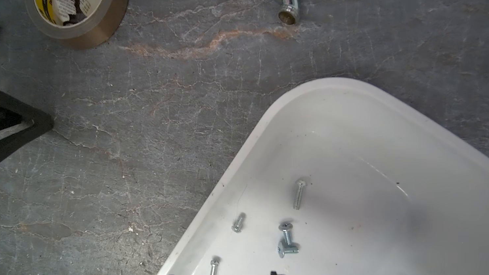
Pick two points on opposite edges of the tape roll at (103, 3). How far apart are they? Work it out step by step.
Actual size ≈ 9.5 cm
Opposite edges: (28, 14), (124, 14)
Size in pixels = 124 − 28 = 96 px
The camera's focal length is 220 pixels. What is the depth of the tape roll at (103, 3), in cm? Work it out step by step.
Depth = focal length × actual size ÷ size in pixels = 220 × 9.5 ÷ 96 = 21.8 cm
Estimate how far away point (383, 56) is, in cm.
19.0
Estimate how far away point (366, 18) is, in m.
0.194
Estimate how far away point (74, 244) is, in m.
0.220
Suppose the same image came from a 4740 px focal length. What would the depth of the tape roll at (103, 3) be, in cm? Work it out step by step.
Depth = focal length × actual size ÷ size in pixels = 4740 × 9.5 ÷ 96 = 469.1 cm
